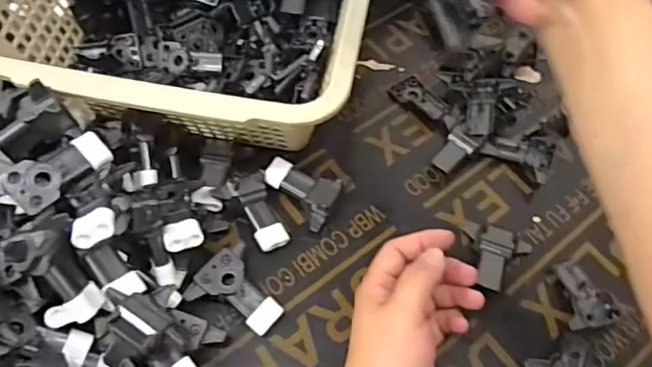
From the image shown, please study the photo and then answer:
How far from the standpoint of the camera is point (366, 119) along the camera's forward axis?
52.2 centimetres

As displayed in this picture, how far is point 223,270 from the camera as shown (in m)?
0.422

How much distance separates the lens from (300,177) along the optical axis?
47.4cm

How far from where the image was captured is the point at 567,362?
15.81 inches

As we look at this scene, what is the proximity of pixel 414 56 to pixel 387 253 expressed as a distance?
25.3 cm

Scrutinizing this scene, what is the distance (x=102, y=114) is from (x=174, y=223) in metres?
0.146

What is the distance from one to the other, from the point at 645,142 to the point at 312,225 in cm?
26.0

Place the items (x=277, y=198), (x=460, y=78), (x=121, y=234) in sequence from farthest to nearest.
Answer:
(x=460, y=78) → (x=277, y=198) → (x=121, y=234)

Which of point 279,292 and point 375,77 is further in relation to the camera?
point 375,77

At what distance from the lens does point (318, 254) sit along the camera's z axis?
0.455 meters

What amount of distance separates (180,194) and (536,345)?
0.962 feet

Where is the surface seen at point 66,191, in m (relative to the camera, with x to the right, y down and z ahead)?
(-0.175, 0.005, 0.384)

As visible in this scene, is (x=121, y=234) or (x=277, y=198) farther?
(x=277, y=198)

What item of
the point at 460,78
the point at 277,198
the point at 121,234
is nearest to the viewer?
the point at 121,234

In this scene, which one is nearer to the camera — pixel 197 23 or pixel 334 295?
pixel 334 295

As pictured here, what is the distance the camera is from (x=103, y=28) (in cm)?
53.4

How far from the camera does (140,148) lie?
43.7 centimetres

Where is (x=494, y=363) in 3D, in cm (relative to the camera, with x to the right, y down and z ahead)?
(12.8, 13.6, 41.5)

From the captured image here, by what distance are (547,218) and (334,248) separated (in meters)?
0.190

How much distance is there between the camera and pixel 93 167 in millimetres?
397

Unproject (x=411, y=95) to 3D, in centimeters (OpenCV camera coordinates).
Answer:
(8.4, -8.6, 53.3)

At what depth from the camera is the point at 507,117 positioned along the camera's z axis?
0.517 meters

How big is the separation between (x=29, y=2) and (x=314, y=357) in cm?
37.2
